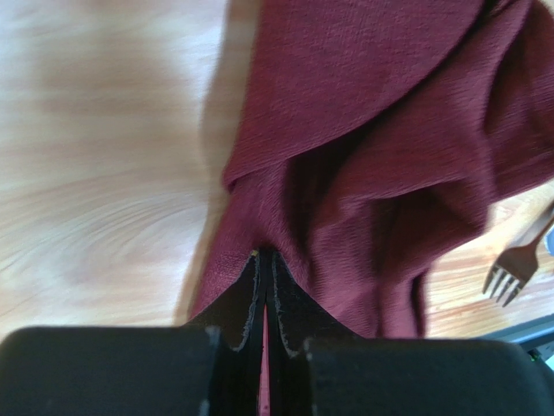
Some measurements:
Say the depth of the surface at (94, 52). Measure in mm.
97 mm.
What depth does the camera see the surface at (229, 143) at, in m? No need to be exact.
It's about 0.13 m away.
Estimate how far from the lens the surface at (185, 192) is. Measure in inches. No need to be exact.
I'd estimate 5 in.
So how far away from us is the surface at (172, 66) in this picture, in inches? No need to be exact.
Roughly 4 in from the viewpoint.
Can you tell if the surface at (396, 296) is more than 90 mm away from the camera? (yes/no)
yes
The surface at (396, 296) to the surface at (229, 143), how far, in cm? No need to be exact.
~12 cm
